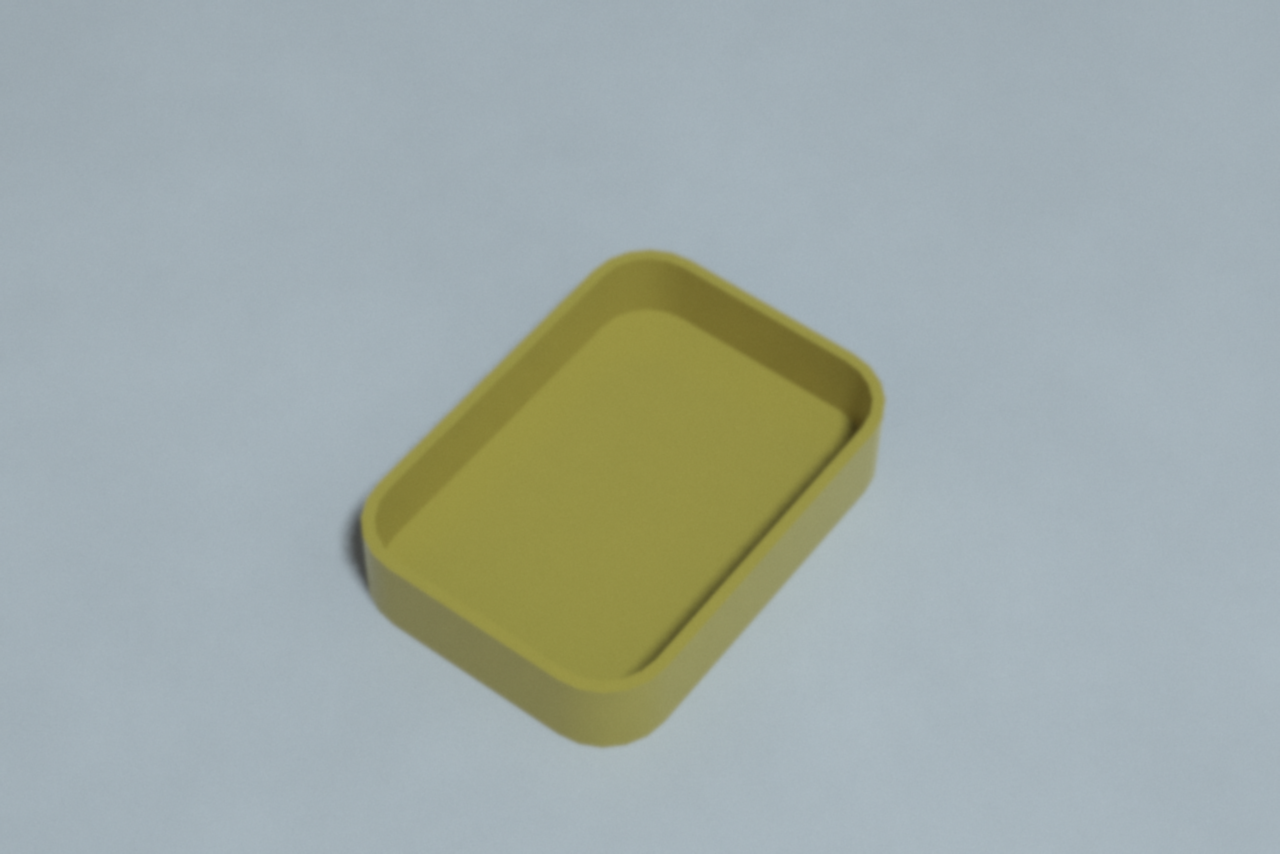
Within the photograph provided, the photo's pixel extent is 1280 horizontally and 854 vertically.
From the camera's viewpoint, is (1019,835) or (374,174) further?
(374,174)

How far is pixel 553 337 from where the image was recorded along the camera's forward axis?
51.2cm

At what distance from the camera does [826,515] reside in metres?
0.496

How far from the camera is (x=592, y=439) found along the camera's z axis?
51.2 cm

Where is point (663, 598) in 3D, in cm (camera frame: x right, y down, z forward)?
(0.4, 3.1, 49.0)

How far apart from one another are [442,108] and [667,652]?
0.154 meters

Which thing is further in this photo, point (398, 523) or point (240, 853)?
point (398, 523)

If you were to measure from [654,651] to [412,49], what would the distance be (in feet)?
0.532

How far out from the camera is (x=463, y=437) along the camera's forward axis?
1.642 ft

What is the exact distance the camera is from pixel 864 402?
507 mm

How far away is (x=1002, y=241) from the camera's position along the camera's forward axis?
548 mm

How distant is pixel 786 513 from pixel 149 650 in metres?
0.117

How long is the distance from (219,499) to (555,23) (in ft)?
0.463

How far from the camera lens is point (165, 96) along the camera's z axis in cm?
56.9

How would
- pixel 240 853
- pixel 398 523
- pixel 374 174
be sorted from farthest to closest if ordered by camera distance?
1. pixel 374 174
2. pixel 398 523
3. pixel 240 853

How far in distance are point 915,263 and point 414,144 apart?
0.350ft

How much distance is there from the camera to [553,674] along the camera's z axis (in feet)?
1.515

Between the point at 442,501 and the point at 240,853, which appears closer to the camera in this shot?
the point at 240,853

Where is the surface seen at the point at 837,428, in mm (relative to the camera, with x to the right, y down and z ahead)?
(38, 0, 514)

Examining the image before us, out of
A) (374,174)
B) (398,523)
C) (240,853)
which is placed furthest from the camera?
(374,174)

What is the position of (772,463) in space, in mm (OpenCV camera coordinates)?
(25, 7, 509)

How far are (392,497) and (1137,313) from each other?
155mm

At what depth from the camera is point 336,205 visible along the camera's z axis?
551mm
